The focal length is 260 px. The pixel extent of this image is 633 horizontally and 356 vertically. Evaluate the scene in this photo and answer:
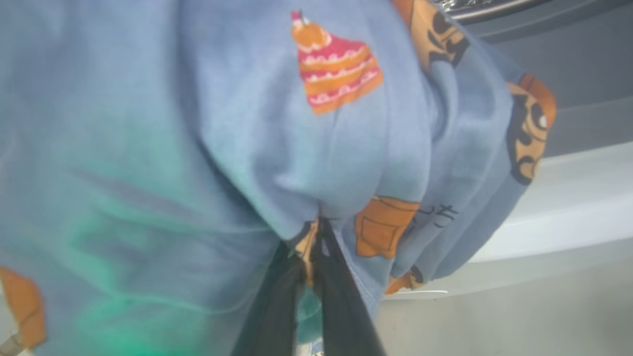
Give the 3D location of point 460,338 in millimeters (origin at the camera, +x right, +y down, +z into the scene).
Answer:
(212, 237, 374)

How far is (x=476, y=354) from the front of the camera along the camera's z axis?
0.370 m

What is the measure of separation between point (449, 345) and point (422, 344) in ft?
0.152

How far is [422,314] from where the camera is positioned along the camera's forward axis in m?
0.373

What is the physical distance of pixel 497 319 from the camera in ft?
1.350

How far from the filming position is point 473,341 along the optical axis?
379 millimetres

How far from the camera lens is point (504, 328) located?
1.340 ft

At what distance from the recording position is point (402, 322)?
358 millimetres

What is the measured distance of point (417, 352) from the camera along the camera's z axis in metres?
0.344

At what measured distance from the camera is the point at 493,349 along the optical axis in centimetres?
38.2

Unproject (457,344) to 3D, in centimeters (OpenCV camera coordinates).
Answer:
(20.4, 24.2, 36.7)

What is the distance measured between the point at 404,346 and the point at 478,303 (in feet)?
0.538

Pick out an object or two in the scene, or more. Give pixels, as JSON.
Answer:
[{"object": "clothes", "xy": [241, 123]}]
